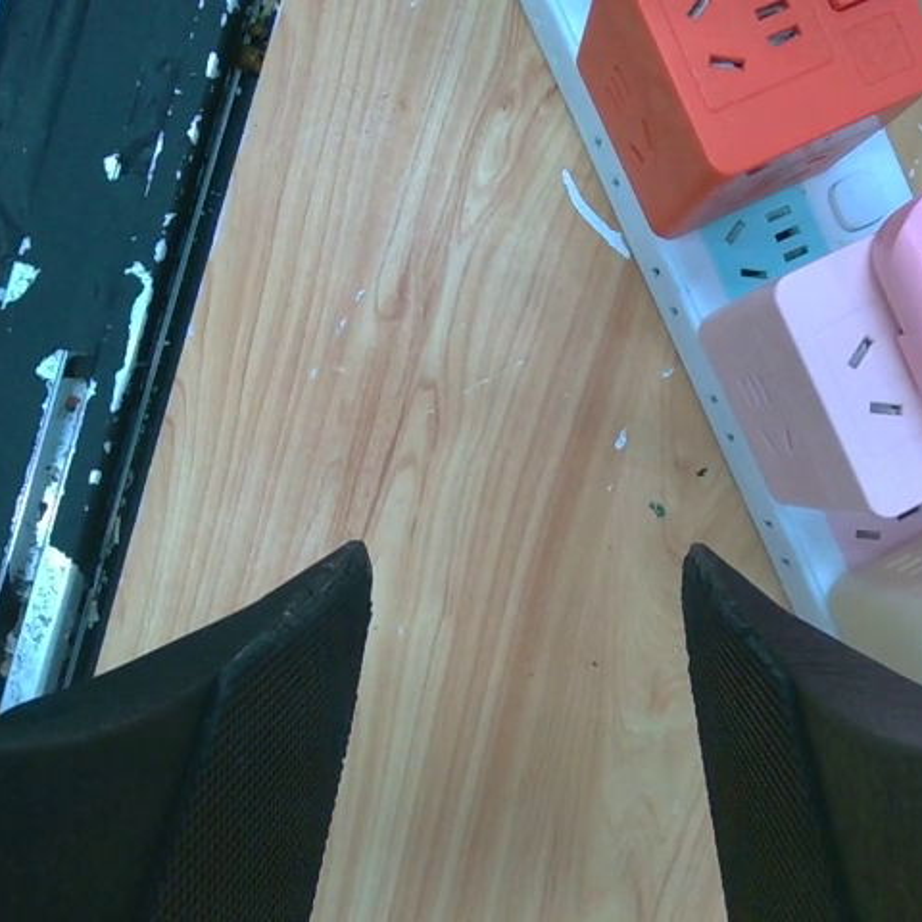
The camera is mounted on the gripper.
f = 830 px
- how far forward must the claw go to be level with the orange cube adapter seen at column 742, row 87
- 94 millimetres.
- How far forward until the jaws are level with the white power strip seen at column 861, row 181?
- 135 millimetres.
- Lateral offset, tool tip to the white power strip seen at column 861, row 181?
- Right by 94 millimetres.
